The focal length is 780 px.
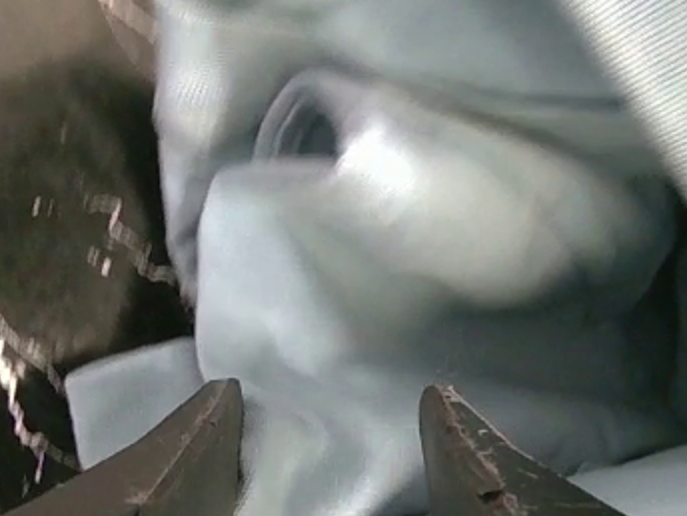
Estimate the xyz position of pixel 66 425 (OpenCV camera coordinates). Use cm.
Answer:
(-5.8, 3.5, 16.1)

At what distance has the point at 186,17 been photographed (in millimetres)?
155

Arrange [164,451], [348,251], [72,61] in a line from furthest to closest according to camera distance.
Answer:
[72,61] → [348,251] → [164,451]

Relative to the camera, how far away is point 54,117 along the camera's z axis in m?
0.171

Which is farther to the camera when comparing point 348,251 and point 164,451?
point 348,251

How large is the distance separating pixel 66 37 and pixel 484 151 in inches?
3.76

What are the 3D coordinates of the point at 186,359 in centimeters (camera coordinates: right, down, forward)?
(-3.4, 2.2, 16.8)

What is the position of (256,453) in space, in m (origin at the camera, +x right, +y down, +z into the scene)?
(-0.017, 0.039, 0.152)

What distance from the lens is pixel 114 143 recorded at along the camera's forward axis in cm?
17.8

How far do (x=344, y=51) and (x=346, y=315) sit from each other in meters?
0.053

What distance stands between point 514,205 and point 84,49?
0.332ft

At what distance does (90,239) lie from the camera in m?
0.171

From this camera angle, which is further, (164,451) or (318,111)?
(318,111)

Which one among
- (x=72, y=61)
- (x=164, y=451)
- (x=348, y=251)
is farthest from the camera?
(x=72, y=61)

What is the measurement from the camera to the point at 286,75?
0.163 meters

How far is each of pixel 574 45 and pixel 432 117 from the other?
0.028 meters

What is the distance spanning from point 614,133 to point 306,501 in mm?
95

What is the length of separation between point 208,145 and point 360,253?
42 mm

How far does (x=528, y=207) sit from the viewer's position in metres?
0.167

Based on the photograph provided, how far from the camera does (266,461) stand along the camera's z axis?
15.2 cm

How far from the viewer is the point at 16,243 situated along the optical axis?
161 mm

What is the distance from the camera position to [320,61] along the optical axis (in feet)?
0.525
